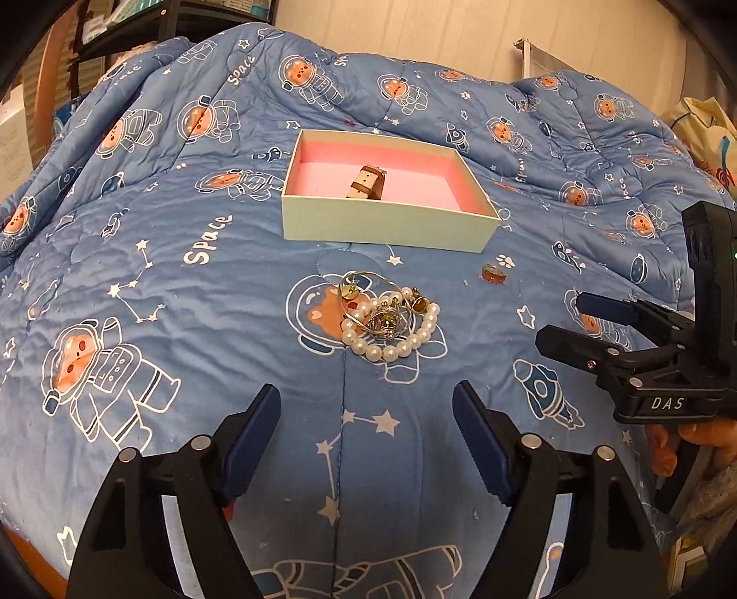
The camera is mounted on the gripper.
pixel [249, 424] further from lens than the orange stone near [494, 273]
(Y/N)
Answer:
N
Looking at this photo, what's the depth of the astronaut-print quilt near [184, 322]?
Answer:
15.3 cm
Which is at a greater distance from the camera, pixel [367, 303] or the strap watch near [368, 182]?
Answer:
The strap watch near [368, 182]
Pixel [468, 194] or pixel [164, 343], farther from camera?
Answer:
Pixel [468, 194]
